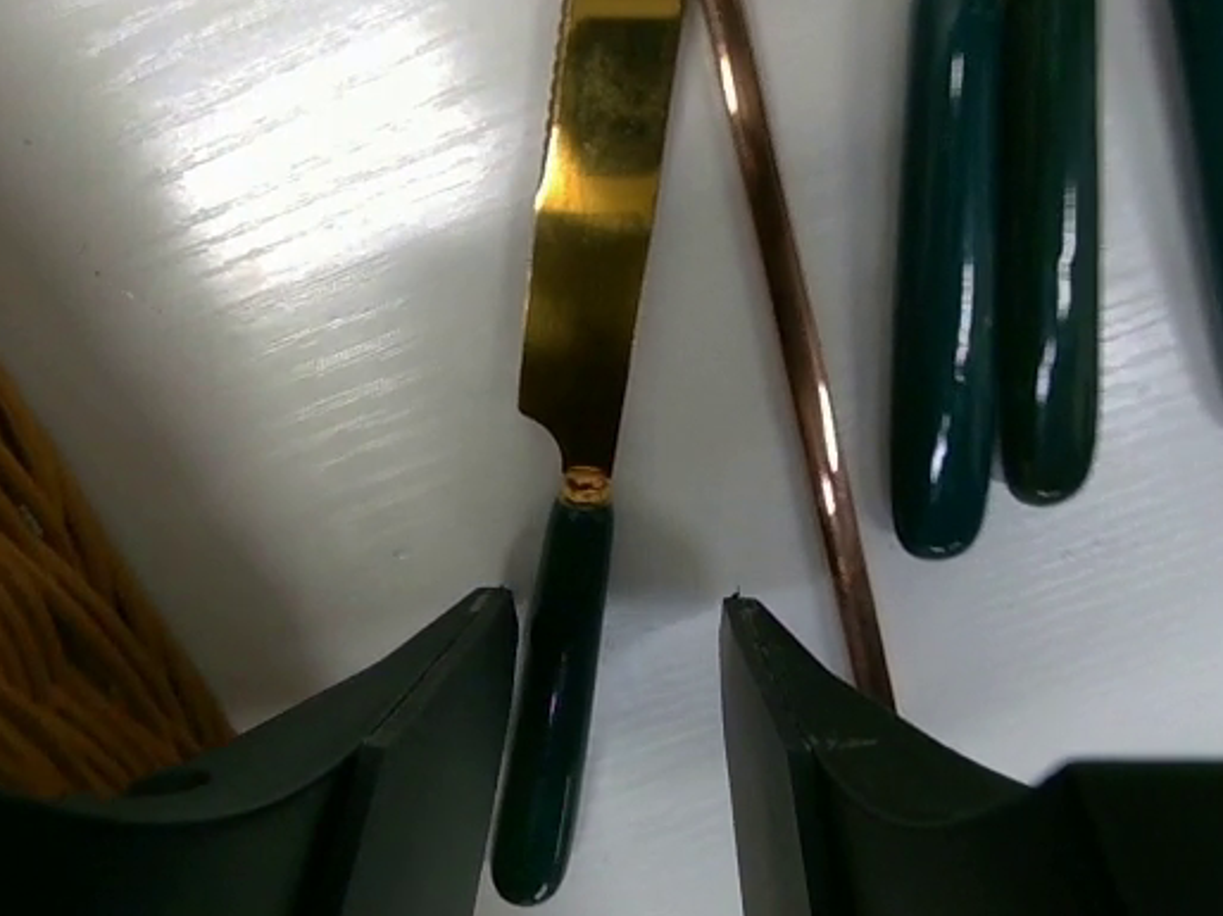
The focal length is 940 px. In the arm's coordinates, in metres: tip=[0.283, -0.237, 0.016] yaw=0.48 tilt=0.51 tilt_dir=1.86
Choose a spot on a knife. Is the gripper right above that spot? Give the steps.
Knife: pixel (624, 5)
Going straight down, the gripper lands at: (608, 606)
Error right in the picture ≈ 0.002 m
Error up in the picture ≈ 0.086 m
Picture right, in the arm's axes = (cos(yaw), sin(yaw)) = (cos(0.48), sin(0.48)) = (0.887, 0.462)
Picture up, in the arm's axes = (-sin(yaw), cos(yaw)) = (-0.462, 0.887)
Move = error right × picture right + error up × picture up = 0.002 × (0.887, 0.462) + 0.086 × (-0.462, 0.887) = (-0.038, 0.077) m
Goal = tip + move = (0.283, -0.237) + (-0.038, 0.077) = (0.245, -0.160) m
Distance to move = √((-0.038)² + 0.077²) = 0.086 m
Lined up (within 0.02 m)? 0.086 ≥ 0.02, so no
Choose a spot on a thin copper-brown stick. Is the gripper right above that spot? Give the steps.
Thin copper-brown stick: pixel (786, 272)
Going straight down, the gripper lands at: (608, 606)
Error right in the picture ≈ 0.026 m
Error up in the picture ≈ 0.052 m
Picture right, in the arm's axes = (cos(yaw), sin(yaw)) = (cos(0.48), sin(0.48)) = (0.887, 0.462)
Picture up, in the arm's axes = (-sin(yaw), cos(yaw)) = (-0.462, 0.887)
Move = error right × picture right + error up × picture up = 0.026 × (0.887, 0.462) + 0.052 × (-0.462, 0.887) = (-0.001, 0.058) m
Goal = tip + move = (0.283, -0.237) + (-0.001, 0.058) = (0.282, -0.179) m
Distance to move = √((-0.001)² + 0.058²) = 0.058 m
Lined up (within 0.02 m)? 0.058 ≥ 0.02, so no
